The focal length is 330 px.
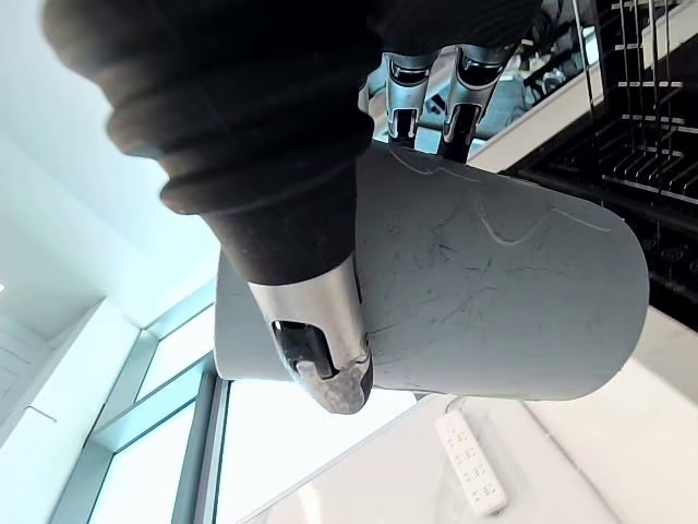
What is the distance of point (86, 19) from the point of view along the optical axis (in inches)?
1.61

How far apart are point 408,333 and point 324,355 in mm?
28

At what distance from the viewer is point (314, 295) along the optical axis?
7.0 centimetres

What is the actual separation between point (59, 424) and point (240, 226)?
2294mm

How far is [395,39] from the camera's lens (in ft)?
0.24

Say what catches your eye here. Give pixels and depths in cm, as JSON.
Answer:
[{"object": "cup", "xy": [491, 295], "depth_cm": 9.4}]

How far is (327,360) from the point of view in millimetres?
78

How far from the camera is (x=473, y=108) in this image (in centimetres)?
14.7

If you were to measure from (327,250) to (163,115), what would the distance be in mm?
35

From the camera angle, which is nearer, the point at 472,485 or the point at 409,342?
the point at 409,342

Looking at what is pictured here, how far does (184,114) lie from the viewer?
4.9cm

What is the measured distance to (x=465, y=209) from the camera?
9.5 centimetres

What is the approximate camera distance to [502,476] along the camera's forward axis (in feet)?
2.17

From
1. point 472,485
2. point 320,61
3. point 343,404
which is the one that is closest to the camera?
point 320,61

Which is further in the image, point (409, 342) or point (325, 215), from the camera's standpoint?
point (409, 342)

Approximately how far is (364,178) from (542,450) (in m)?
0.78

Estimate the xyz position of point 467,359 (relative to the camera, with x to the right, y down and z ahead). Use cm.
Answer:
(3.8, 2.6, 10.0)

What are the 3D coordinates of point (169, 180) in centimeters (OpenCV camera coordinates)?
(-3.1, -1.7, 5.9)
